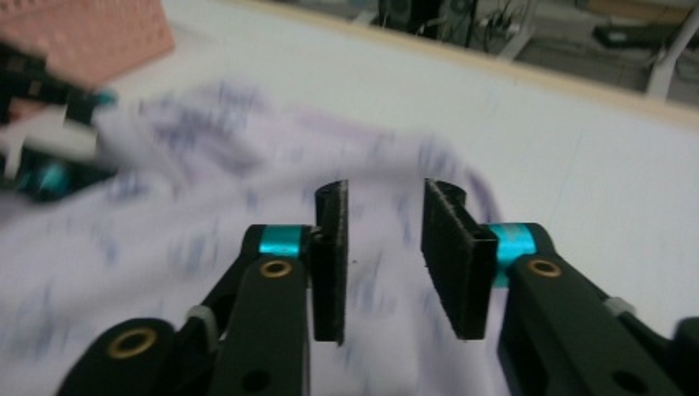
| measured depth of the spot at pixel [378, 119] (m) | 0.310 |
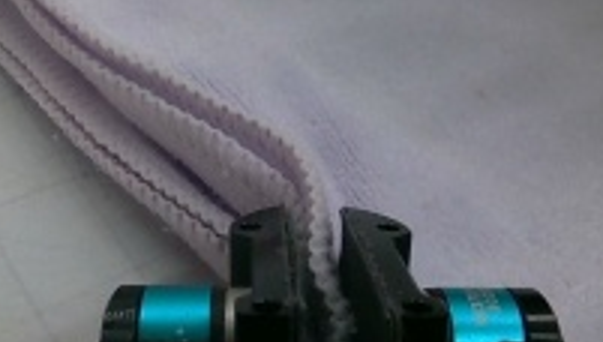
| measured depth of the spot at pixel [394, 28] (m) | 0.188 |
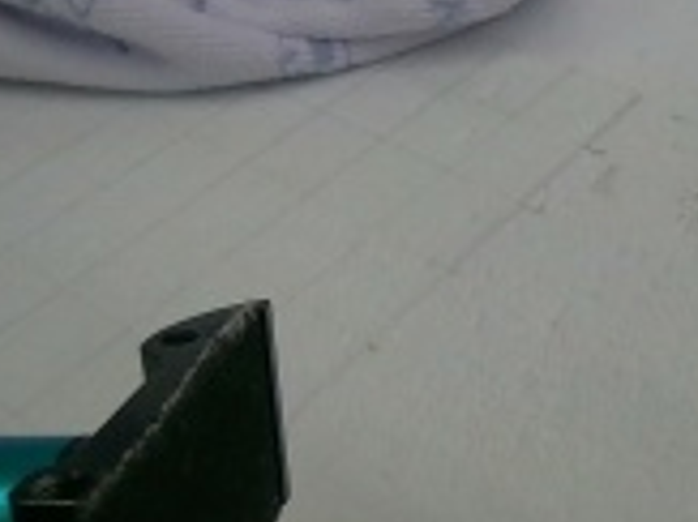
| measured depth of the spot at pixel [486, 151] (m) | 0.208 |
